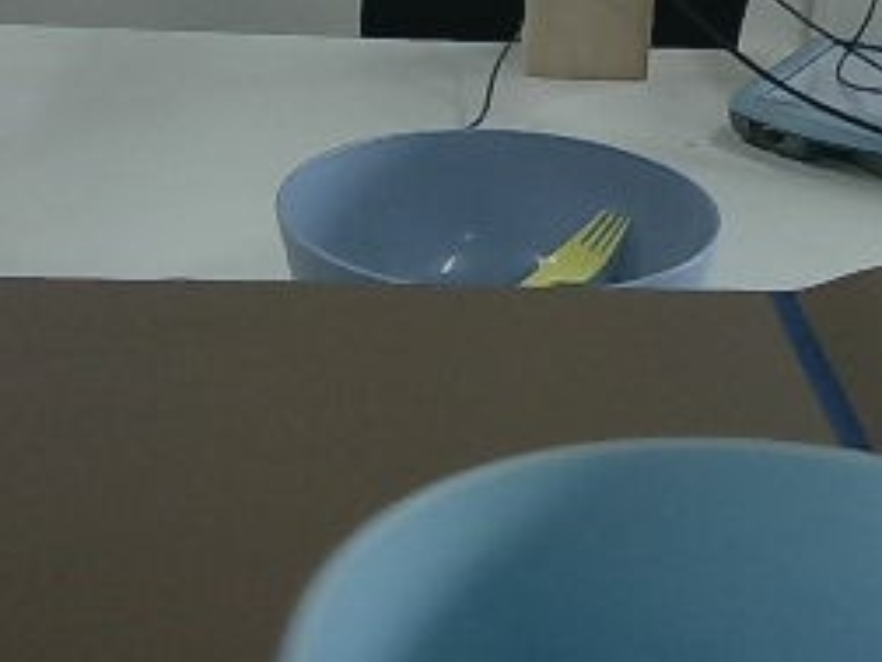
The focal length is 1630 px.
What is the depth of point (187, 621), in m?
0.420
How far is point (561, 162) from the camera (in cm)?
80.4
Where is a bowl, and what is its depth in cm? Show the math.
Location: (460, 208)
Edge pixels: (278, 208), (715, 208)
Apparent size = 715 - 278 = 437 px
Real size ≈ 19.6 cm
Depth = focal length × real size / apparent size = 1630 × 19.6 / 437 = 73.1 cm
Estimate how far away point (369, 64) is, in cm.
120.9
